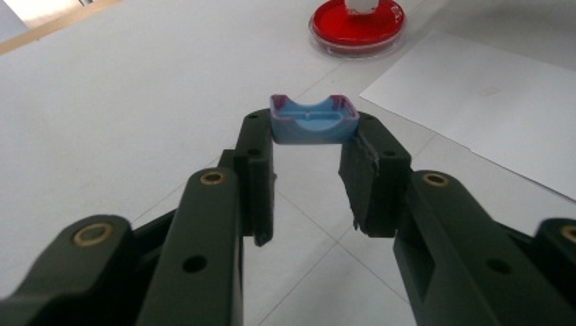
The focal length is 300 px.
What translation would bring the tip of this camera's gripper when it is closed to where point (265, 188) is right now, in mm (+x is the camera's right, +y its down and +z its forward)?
(-11, 12, -23)

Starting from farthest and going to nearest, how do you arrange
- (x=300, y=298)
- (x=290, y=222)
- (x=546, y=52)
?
(x=546, y=52) → (x=290, y=222) → (x=300, y=298)

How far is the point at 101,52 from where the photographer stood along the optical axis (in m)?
0.29

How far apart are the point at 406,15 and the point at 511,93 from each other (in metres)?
0.12

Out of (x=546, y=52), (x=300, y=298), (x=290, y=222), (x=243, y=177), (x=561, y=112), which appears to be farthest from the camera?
(x=546, y=52)

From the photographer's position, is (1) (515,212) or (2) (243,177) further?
(1) (515,212)

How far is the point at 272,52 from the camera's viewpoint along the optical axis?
0.26 meters

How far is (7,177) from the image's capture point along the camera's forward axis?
200 millimetres

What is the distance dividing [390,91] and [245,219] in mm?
163

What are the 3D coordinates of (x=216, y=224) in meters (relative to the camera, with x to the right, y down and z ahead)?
(-0.015, 0.013, 0.063)

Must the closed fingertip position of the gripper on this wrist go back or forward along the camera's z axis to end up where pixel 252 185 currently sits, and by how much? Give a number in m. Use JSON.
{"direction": "back", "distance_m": 0.023}

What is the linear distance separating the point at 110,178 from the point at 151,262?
14.9 centimetres

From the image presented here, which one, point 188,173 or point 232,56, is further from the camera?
point 232,56

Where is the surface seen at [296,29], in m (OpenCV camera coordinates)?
(0.008, -0.124, 0.273)

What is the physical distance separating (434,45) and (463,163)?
0.12m

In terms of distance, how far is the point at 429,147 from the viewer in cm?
17.6

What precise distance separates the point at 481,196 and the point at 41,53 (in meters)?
0.40

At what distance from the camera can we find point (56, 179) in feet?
0.64

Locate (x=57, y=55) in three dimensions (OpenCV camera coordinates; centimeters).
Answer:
(-23.2, -10.9, 29.4)

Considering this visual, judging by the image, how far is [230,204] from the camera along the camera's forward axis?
0.07 m

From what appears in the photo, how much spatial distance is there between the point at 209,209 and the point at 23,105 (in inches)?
11.06

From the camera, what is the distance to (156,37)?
0.961 ft

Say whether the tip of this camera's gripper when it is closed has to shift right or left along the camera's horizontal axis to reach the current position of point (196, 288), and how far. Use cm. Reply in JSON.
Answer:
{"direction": "left", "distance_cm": 2.0}

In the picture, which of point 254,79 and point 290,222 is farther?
point 254,79

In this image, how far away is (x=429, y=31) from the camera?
0.809 feet

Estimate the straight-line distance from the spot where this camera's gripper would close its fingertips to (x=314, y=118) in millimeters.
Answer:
13

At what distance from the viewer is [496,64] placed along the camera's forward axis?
21.3 centimetres
